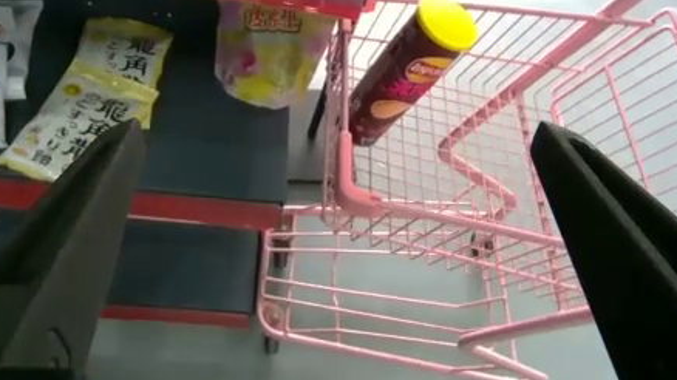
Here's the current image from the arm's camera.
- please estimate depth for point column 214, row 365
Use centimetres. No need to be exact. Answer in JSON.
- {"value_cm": 107}
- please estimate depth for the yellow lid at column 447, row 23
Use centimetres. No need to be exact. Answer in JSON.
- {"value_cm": 49}
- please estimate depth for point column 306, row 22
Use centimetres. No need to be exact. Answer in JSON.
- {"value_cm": 67}
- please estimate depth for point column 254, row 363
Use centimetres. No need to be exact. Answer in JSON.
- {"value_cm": 110}
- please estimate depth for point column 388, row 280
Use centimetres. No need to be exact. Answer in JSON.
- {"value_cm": 121}
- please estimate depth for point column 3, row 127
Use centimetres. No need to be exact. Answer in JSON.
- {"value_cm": 63}
